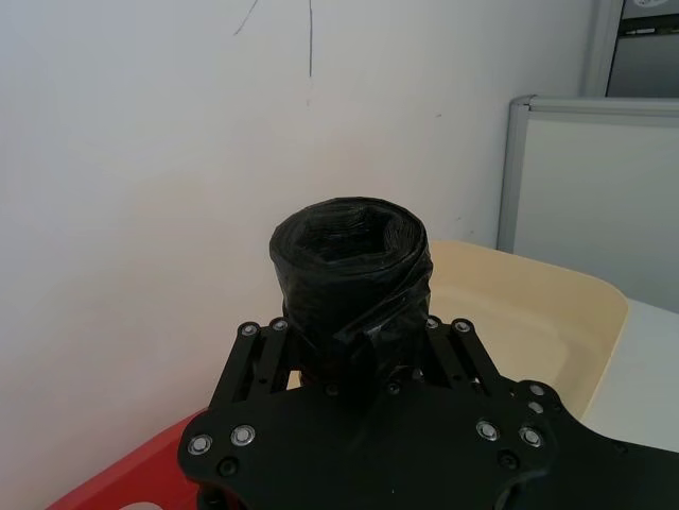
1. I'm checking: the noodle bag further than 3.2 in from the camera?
not in this picture
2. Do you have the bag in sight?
yep
